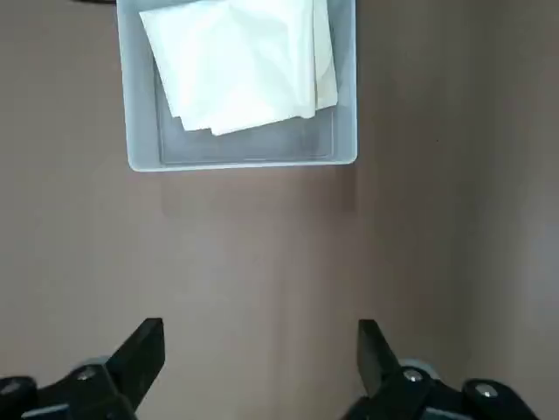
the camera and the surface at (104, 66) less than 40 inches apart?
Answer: Yes
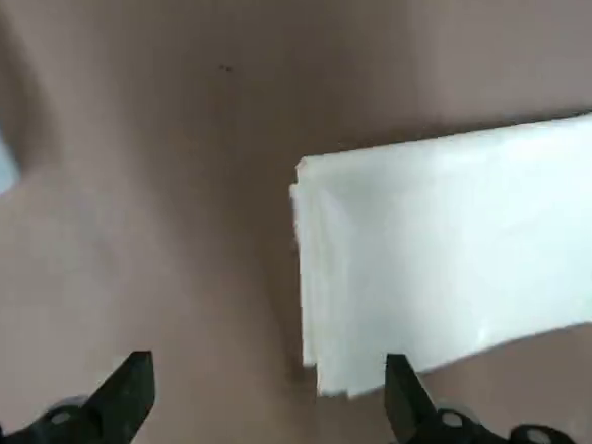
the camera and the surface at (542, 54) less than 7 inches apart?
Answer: No
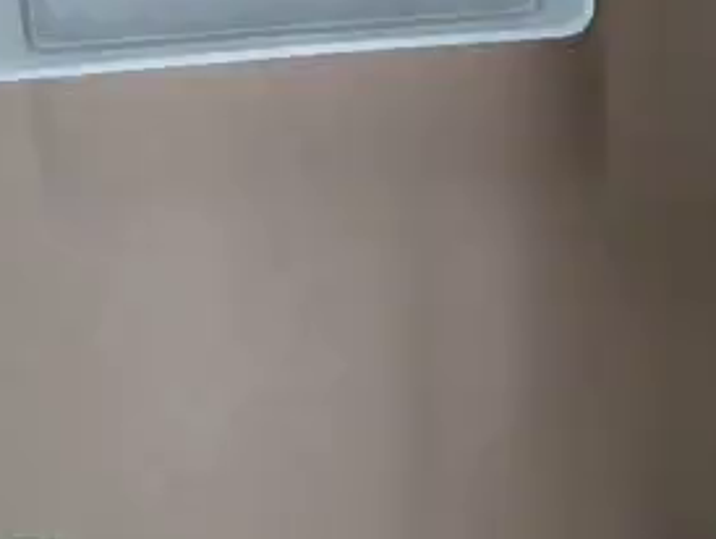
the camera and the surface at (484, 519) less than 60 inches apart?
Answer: Yes
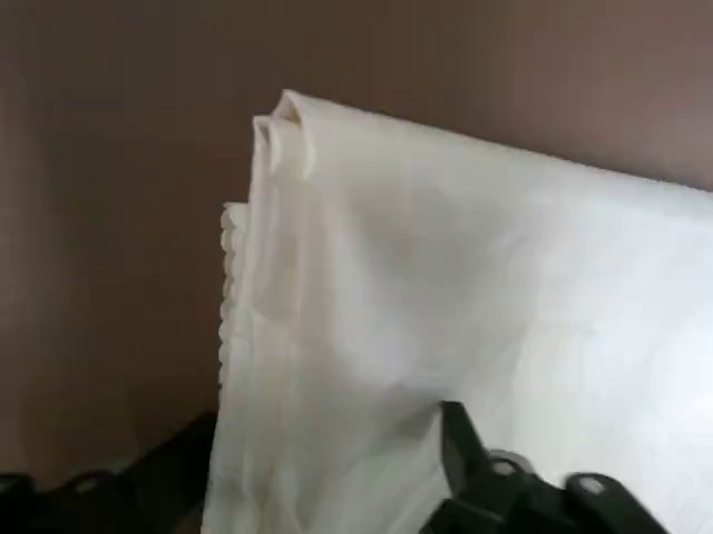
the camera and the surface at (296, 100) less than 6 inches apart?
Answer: Yes
